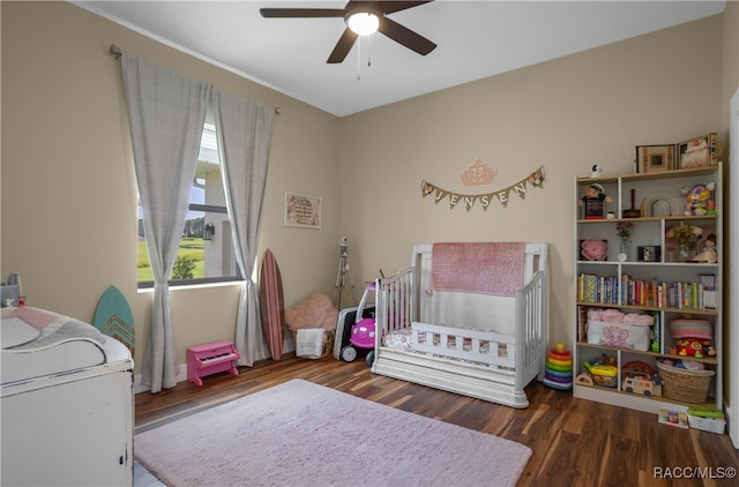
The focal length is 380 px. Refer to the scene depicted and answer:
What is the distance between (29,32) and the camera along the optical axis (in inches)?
90.4

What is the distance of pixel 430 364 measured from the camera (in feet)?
9.87

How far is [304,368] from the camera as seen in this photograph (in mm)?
3389

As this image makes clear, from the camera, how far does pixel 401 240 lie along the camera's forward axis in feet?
13.2

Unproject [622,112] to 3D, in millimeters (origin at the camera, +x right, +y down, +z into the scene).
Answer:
(1898, -982, 2852)

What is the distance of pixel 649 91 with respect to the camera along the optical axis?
9.05 ft

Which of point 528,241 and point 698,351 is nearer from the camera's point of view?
point 698,351

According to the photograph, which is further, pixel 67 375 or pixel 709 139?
pixel 709 139

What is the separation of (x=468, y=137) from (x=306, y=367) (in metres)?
2.60

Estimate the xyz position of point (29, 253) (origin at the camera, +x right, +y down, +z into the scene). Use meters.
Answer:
(-2.05, 0.06, 2.29)

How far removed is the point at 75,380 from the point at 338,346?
2.70 metres

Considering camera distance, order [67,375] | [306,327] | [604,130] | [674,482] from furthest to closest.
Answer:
1. [306,327]
2. [604,130]
3. [674,482]
4. [67,375]

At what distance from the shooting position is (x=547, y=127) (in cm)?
318

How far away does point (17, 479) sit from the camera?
0.97 metres

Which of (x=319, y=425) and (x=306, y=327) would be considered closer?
(x=319, y=425)

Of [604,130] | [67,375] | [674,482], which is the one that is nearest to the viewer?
[67,375]

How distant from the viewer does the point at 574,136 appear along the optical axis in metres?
3.05

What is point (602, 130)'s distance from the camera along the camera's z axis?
9.62ft

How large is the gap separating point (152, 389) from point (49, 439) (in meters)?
1.94

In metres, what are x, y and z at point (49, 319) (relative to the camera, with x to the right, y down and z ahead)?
(-1.02, 0.24, 1.22)

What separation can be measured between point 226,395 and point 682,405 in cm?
301

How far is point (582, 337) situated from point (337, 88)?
3.05m

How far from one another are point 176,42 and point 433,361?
3.19 m
